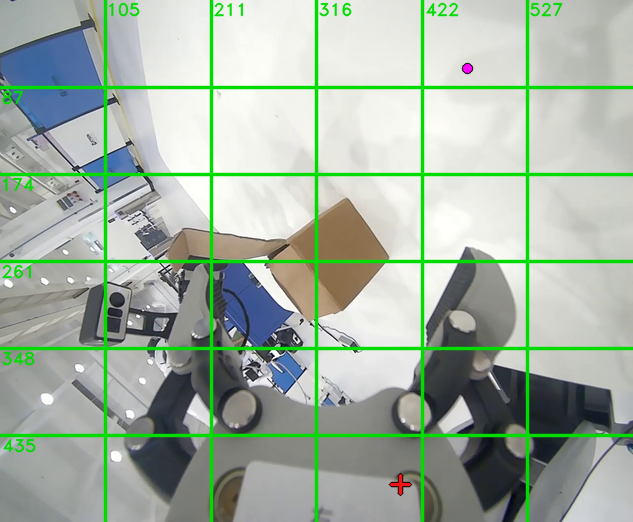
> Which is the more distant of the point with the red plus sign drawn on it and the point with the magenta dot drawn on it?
the point with the magenta dot drawn on it
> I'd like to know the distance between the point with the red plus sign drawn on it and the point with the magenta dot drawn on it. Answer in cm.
approximately 16.6 cm
